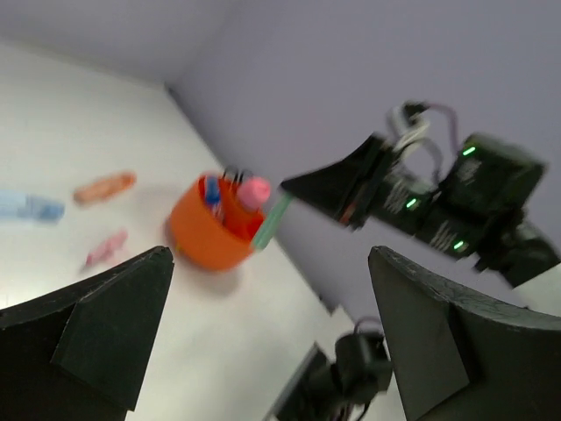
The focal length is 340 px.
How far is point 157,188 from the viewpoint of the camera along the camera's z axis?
0.589 meters

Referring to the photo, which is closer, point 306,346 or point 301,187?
point 301,187

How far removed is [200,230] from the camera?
490mm

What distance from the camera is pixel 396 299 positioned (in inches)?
4.67

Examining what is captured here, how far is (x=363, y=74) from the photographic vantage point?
2.424 feet

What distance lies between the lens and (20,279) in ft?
1.097

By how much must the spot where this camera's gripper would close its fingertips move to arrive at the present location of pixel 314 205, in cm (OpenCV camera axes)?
(4.0, -2.7, 22.4)

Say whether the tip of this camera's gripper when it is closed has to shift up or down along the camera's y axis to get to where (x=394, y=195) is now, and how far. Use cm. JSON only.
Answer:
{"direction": "up", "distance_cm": 3.7}

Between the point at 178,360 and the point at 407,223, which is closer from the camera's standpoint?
the point at 407,223

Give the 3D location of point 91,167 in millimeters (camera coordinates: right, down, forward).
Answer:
(-282, -70, 502)

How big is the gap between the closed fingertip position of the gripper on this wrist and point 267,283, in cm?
52.2

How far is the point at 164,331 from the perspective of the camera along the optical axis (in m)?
0.420

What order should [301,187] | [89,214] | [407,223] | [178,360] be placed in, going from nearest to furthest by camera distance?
[407,223] < [301,187] < [178,360] < [89,214]

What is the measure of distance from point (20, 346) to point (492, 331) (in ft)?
0.297

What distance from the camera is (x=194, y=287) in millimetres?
505

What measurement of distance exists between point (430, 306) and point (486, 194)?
10.53 inches

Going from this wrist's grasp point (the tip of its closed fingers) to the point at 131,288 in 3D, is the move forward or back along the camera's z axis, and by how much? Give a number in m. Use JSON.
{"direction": "back", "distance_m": 0.037}

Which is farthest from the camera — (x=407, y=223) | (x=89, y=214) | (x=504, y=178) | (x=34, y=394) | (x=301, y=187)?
(x=89, y=214)

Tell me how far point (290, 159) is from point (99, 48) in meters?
0.466

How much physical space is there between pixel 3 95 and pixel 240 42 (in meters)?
0.536

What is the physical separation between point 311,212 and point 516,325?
0.759 m

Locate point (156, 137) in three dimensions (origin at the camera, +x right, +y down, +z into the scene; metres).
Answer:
(-0.256, -0.158, 0.690)

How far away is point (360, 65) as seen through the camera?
739 mm

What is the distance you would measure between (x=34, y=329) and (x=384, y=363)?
0.477m

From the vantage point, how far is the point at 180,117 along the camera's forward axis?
32.42 inches

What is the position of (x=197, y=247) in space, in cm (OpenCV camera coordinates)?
(-12.5, 4.7, 50.2)

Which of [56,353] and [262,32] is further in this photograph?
[262,32]
